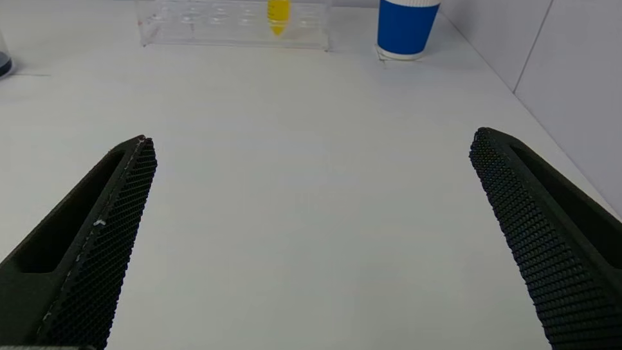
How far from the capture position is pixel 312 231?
0.950 feet

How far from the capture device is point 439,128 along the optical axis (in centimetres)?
40.3

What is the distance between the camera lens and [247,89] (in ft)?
1.430

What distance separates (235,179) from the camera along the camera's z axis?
1.067 ft

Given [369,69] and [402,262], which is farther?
[369,69]

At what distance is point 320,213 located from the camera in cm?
30.4

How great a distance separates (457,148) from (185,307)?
0.872 feet

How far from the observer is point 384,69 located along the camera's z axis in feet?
1.625

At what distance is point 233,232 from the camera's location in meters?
0.284

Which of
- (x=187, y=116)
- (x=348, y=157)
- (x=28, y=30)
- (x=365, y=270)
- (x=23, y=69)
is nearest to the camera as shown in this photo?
(x=365, y=270)

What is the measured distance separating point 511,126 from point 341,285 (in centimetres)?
26.2

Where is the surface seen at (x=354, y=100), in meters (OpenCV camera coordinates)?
(0.044, -0.077, 0.434)

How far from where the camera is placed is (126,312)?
23.0 cm

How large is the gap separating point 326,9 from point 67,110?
12.91 inches

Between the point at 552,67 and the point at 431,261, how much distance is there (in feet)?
0.822

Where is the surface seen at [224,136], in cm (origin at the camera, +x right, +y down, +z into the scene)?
(-7.7, -3.4, 36.9)

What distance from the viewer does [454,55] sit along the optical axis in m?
0.542

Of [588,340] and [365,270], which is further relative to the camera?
[365,270]

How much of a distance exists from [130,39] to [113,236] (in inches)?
19.71

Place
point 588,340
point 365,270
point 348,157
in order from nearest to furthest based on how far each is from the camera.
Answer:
point 588,340 < point 365,270 < point 348,157

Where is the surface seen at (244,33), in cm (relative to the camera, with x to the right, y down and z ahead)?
(-8.5, -18.0, 52.0)

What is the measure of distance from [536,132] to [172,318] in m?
0.363

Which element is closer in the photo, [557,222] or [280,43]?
[557,222]
